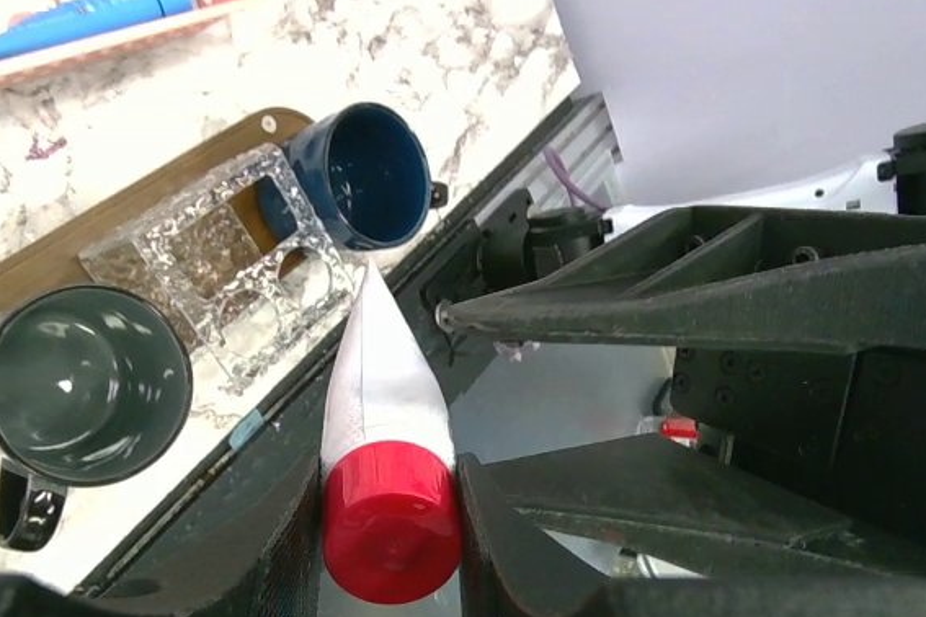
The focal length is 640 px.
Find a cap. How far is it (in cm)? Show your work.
Pixel: (391, 508)
Edges: (391, 441), (391, 603)
Apparent size = 603 - 441 = 162 px
True size: about 3.1 cm
Depth = focal length * true size / apparent size = 640 * 3.1 / 162 = 12.2 cm
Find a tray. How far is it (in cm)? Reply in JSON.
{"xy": [46, 266], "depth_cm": 34.6}
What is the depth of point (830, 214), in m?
0.14
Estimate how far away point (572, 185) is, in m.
0.76
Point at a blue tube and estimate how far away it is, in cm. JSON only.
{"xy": [57, 25], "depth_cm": 33.0}
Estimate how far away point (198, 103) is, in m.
0.43
